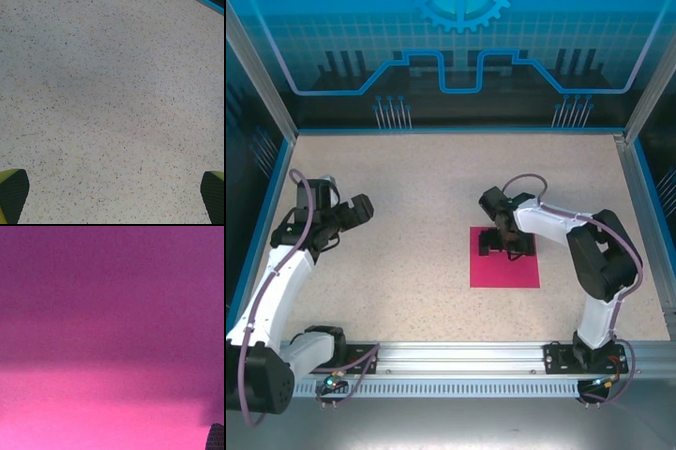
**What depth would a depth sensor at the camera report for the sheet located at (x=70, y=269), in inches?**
3

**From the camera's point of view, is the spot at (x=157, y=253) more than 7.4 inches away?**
No

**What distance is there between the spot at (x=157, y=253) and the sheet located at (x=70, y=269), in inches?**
1

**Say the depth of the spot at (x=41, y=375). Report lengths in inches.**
4

